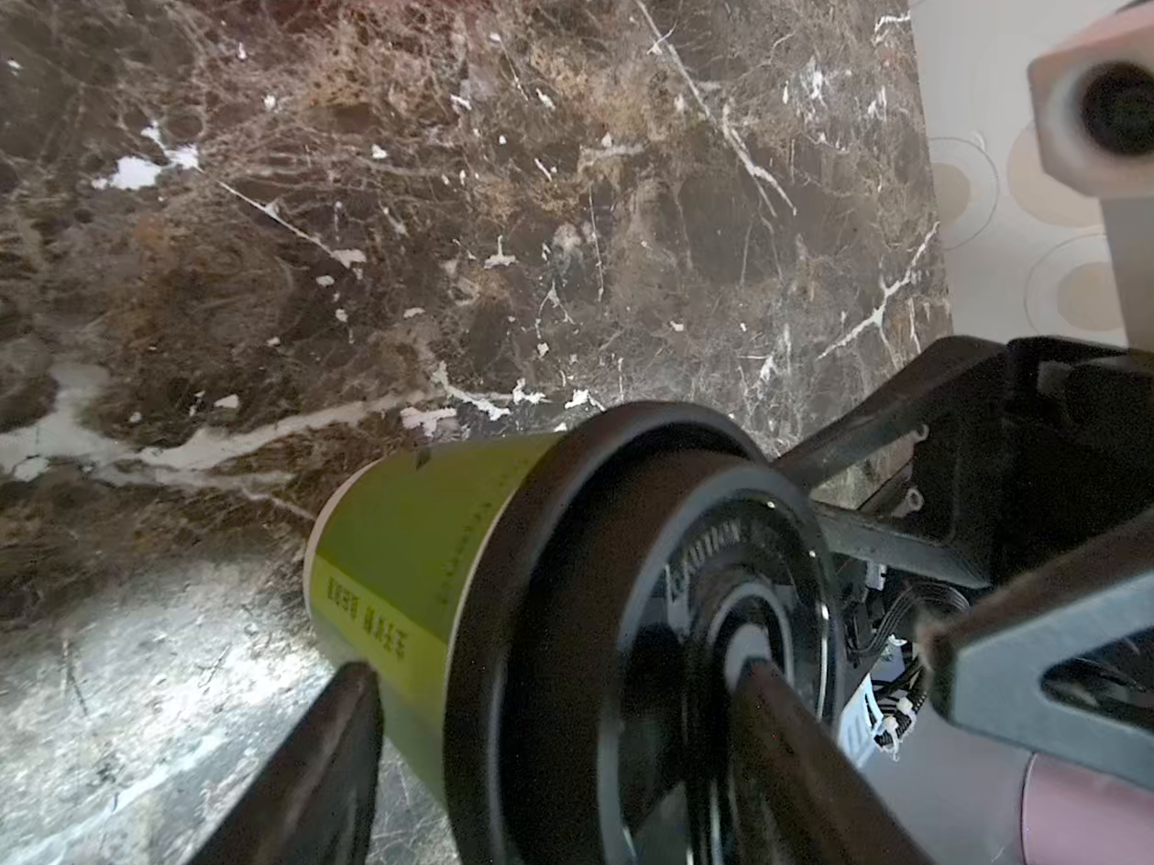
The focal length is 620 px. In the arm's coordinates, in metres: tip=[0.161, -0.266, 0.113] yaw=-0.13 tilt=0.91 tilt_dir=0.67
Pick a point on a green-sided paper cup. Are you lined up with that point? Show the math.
Green-sided paper cup: pixel (396, 603)
Going straight down, the gripper lands at: (551, 697)
Gap right in the image ≈ -0.009 m
Gap up in the image ≈ 0.009 m
Image right, in the arm's axes = (cos(yaw), sin(yaw)) = (cos(-0.13), sin(-0.13)) = (0.992, -0.130)
Image up, in the arm's axes = (-sin(yaw), cos(yaw)) = (0.130, 0.992)
Move = gap right × image right + gap up × image up = -0.009 × (0.992, -0.130) + 0.009 × (0.130, 0.992) = (-0.008, 0.010) m
Target = tip + move = (0.161, -0.266) + (-0.008, 0.010) = (0.153, -0.256) m
Distance to move = √((-0.008)² + 0.010²) = 0.013 m
Lined up (within 0.02 m)? 0.013 < 0.02, so yes
